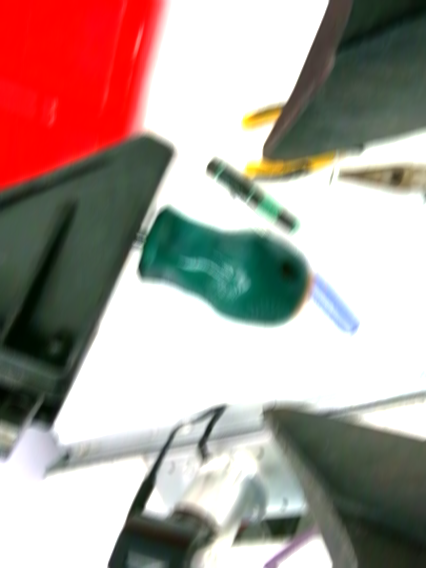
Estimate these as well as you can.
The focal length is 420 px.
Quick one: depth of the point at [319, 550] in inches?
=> 16.8 inches
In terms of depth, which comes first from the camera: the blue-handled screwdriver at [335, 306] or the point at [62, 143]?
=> the blue-handled screwdriver at [335, 306]
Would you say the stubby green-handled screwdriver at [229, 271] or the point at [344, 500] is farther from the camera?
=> the stubby green-handled screwdriver at [229, 271]
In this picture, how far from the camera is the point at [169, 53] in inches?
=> 14.6 inches
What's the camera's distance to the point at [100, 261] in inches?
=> 5.1 inches
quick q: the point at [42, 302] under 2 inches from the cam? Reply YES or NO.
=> NO
